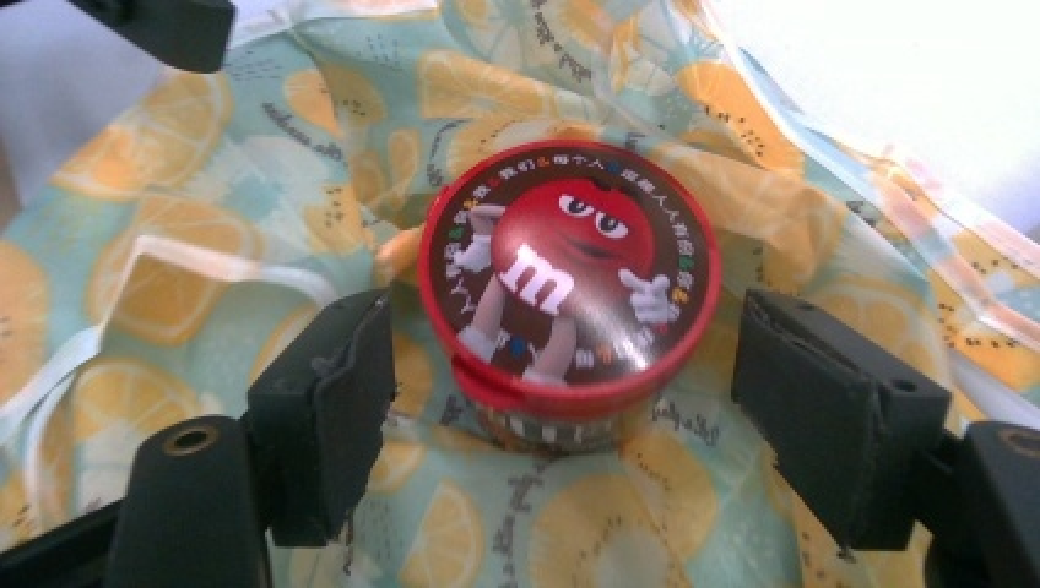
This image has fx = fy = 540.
Is the red lid more than 4 cm wide, edge to edge?
[A] Yes
[B] No

[A]

